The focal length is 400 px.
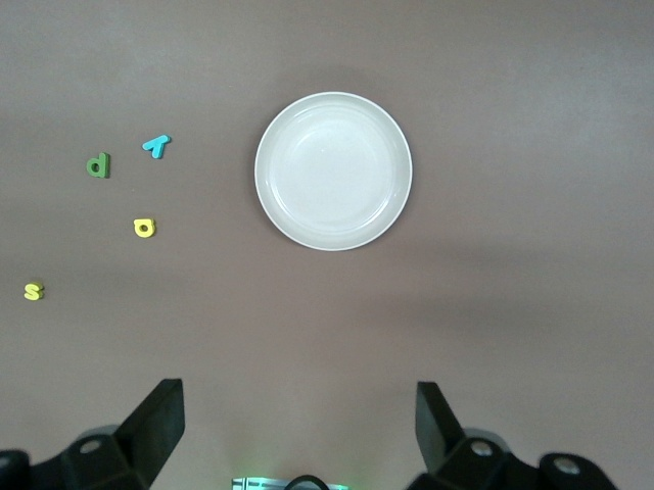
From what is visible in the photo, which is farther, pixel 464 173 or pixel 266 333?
pixel 266 333

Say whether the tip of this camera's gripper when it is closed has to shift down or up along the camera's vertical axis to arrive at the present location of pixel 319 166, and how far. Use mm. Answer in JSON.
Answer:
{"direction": "up", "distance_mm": 163}

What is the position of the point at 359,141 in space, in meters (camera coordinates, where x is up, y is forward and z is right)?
(0.135, 0.507, 0.038)

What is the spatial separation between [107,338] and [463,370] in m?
0.534

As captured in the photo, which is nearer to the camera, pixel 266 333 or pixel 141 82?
pixel 141 82

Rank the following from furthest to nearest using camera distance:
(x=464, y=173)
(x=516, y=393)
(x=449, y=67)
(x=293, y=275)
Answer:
(x=516, y=393)
(x=293, y=275)
(x=464, y=173)
(x=449, y=67)

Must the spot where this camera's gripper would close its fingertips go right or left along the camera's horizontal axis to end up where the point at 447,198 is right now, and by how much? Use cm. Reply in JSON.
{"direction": "right", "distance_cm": 16.9}

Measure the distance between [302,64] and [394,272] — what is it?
11.72 inches

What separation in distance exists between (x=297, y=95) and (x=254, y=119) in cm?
6.3

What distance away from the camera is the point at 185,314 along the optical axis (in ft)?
1.875

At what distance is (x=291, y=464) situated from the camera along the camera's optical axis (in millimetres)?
641

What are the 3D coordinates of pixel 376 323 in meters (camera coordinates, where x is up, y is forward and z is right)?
(-0.112, 0.577, 0.068)

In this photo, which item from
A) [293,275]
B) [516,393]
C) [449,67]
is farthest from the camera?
[516,393]

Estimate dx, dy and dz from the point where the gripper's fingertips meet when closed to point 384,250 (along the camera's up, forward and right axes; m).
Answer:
(0.054, 0.385, 0.087)

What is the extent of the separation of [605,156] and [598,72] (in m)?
0.106

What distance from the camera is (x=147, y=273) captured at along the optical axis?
1.821 feet

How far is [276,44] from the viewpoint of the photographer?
1.579 ft

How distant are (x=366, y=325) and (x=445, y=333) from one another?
0.117m

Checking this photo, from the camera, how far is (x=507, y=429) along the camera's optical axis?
0.625m

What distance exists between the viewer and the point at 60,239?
541mm

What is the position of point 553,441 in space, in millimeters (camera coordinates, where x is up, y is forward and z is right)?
(-314, 631, 360)

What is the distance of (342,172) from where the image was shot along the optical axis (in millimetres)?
518

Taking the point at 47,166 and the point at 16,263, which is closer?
the point at 47,166

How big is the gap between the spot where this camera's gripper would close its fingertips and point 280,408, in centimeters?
49.4

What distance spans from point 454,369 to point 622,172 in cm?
35.8

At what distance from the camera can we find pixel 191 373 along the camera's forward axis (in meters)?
0.596

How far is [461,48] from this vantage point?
1.588ft
